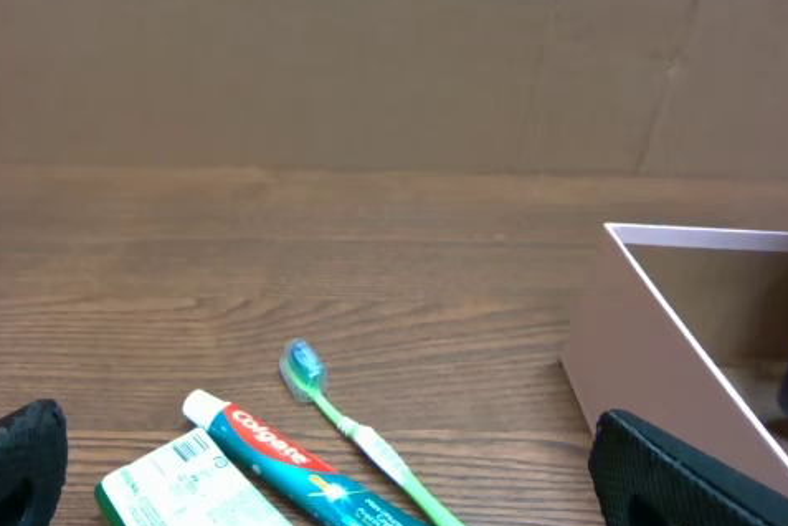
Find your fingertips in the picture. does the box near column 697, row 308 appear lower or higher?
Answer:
higher
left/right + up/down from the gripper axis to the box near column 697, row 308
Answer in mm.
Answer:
226 millimetres to the right, 111 millimetres down
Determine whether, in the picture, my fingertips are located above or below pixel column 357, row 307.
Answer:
below
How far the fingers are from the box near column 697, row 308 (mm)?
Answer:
approximately 326 millimetres
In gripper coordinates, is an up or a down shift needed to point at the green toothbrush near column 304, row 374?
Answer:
down
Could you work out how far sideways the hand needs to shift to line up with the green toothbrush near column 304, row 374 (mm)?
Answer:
16 millimetres to the left
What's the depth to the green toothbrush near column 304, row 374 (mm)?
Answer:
approximately 318 millimetres
